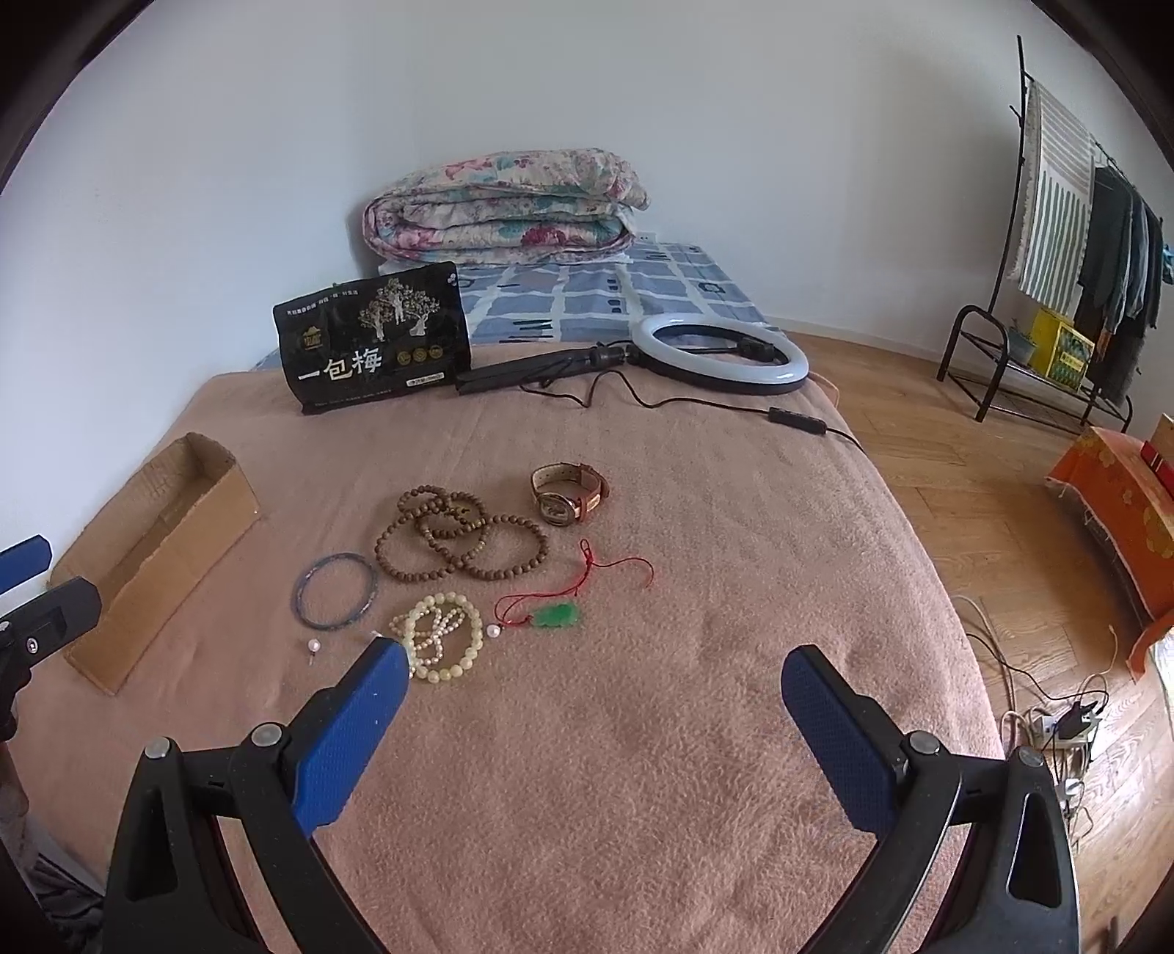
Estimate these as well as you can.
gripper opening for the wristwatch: 6 centimetres
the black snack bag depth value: 47 centimetres
